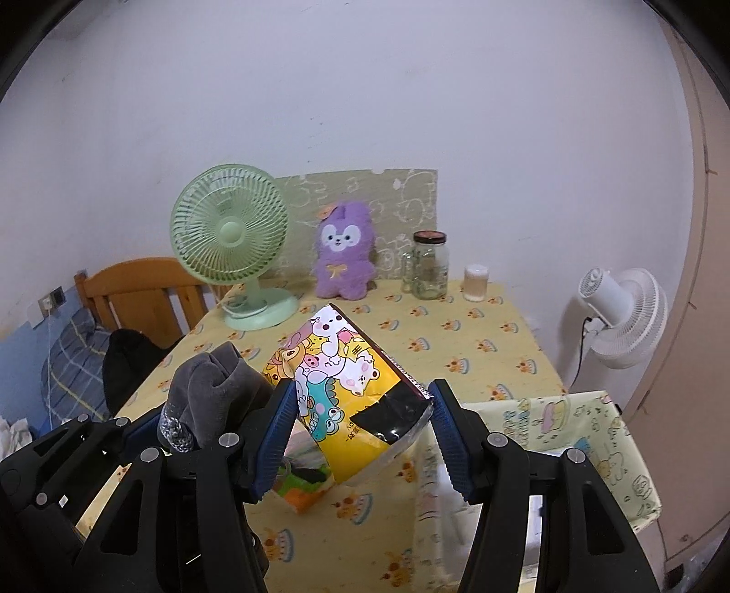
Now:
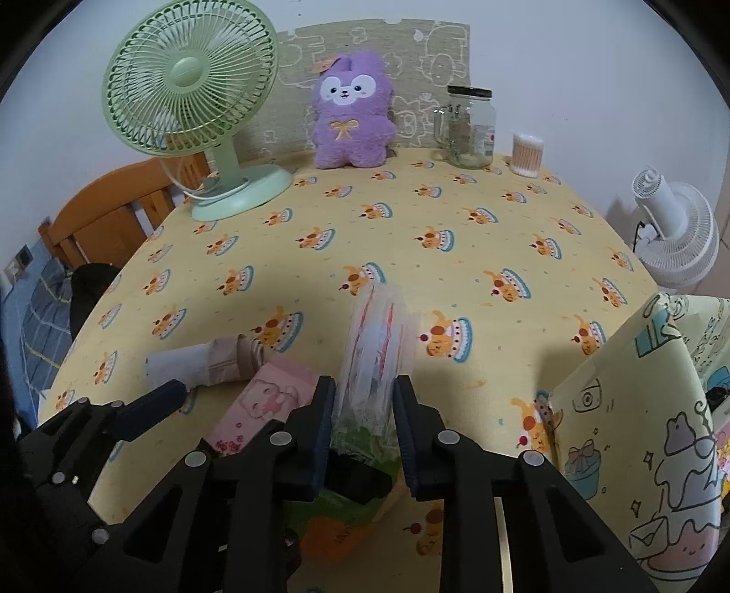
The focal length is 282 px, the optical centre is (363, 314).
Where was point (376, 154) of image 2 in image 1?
[359, 291]
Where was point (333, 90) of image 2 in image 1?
[330, 237]
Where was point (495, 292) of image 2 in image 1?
hidden
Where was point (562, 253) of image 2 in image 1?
[469, 369]
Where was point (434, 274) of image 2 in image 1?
hidden
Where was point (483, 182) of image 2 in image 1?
[432, 313]
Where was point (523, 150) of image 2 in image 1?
[471, 281]
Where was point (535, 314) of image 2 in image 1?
hidden
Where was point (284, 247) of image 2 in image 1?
hidden
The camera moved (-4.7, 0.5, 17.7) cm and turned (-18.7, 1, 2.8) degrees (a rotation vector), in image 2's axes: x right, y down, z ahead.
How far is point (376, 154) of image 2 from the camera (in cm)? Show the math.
Same point in image 1: (359, 291)
Lens distortion: too large to triangulate
Estimated depth ~ 39.1 cm
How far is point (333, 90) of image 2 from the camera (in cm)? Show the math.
Same point in image 1: (330, 237)
Lens distortion: too large to triangulate
Estimated depth ~ 33.9 cm
